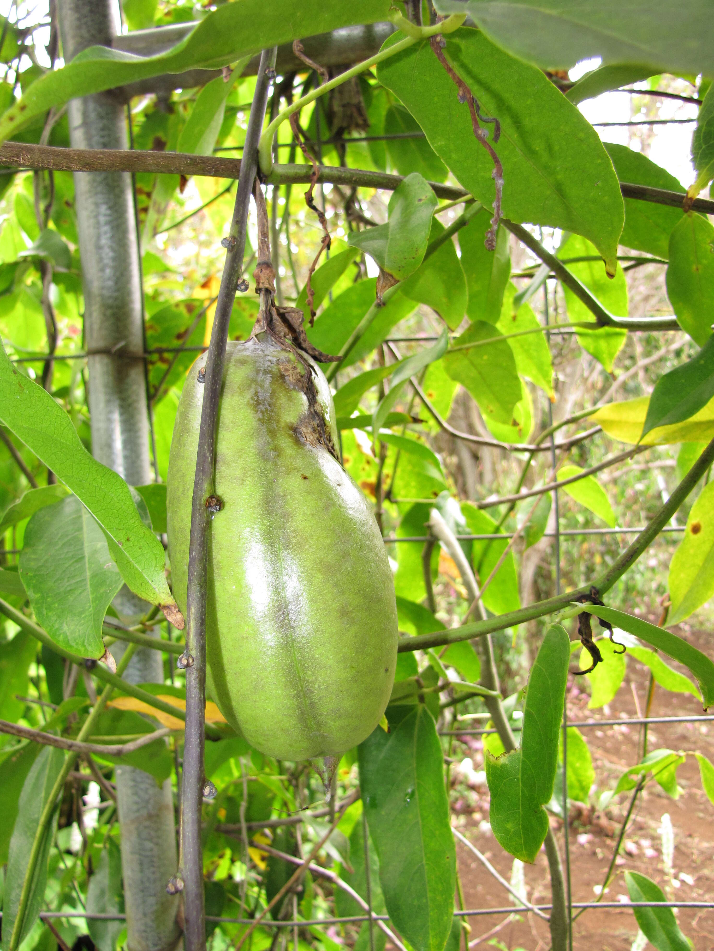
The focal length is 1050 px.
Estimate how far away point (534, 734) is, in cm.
33.6
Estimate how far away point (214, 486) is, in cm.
29.1
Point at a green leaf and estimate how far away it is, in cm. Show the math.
Position in the image: (525, 142)
Opposite edges: (390, 37), (621, 229)
Apparent size = √((621 − 390)² + (229 − 37)²) = 300 px
Real size ≈ 8.9 cm
Depth = focal length × real size / apparent size = 1050 × 8.9 / 300 = 31.1 cm
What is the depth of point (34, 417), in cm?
27.6
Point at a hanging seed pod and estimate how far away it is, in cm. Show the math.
Position in the image: (286, 555)
Opposite edges: (267, 293), (316, 757)
Apparent size = √((316 − 267)² + (757 − 293)²) = 467 px
Real size ≈ 13.0 cm
Depth = focal length × real size / apparent size = 1050 × 13.0 / 467 = 29.2 cm
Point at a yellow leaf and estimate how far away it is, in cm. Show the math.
Position in the image: (163, 716)
Opposite edges: (108, 703), (225, 718)
Apparent size = √((225 − 108)² + (718 − 703)²) = 118 px
Real size ≈ 4.8 cm
Depth = focal length × real size / apparent size = 1050 × 4.8 / 118 = 42.7 cm
